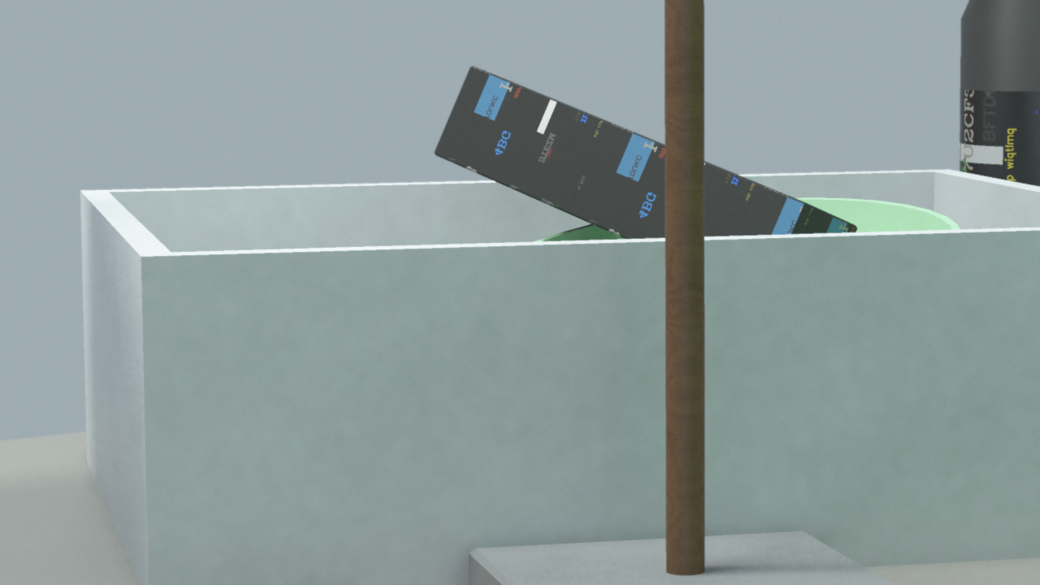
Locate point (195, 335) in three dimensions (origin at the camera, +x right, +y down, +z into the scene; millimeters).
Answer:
(-110, 15, 1003)

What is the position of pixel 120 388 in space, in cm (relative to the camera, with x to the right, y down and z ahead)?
(-14.9, 3.6, 110.2)

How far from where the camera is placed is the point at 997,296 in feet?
3.490

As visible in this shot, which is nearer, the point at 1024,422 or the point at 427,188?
the point at 1024,422

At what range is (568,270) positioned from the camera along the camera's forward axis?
1029 millimetres

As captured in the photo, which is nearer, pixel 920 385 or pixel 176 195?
pixel 920 385

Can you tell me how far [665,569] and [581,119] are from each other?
0.284 m

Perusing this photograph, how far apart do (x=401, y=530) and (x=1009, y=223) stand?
368mm

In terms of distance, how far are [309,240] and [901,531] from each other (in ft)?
1.137

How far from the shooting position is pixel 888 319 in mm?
1056

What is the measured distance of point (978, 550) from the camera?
3.519 ft

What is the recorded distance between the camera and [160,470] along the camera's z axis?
1.006 meters

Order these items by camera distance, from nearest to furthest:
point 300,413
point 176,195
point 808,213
point 300,413 < point 808,213 < point 176,195

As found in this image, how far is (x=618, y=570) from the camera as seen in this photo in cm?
98.8

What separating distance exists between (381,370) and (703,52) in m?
0.160

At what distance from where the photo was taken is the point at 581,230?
4.079ft

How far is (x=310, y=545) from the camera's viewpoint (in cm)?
102.0
